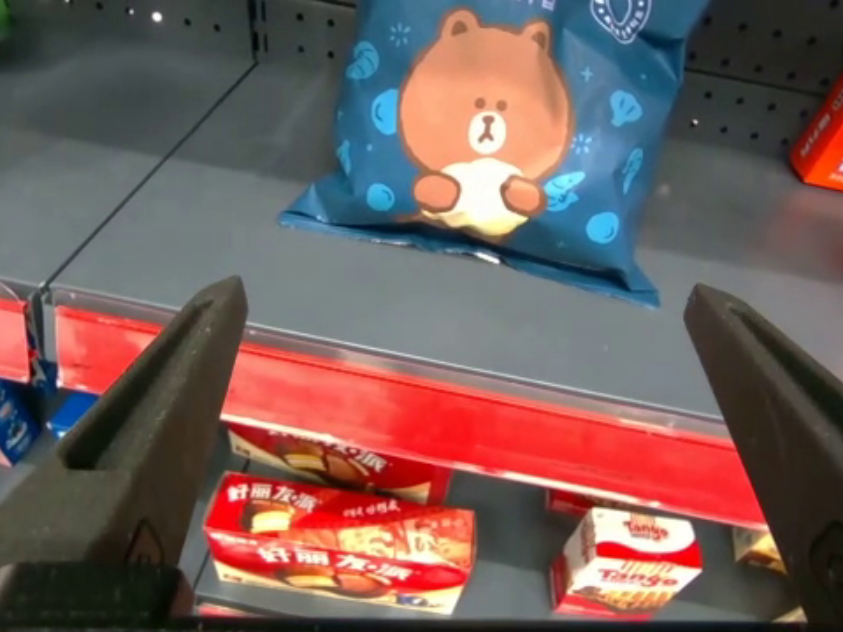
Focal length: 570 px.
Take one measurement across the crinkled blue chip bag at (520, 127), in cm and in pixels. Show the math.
Real size ≈ 17.0 cm
Edges: (339, 99), (660, 150)
Size in the image = sqrt((660 - 339)^2 + (150 - 99)^2) = 325 px
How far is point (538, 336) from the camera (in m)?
0.286
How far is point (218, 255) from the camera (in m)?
0.296
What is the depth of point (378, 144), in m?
0.282
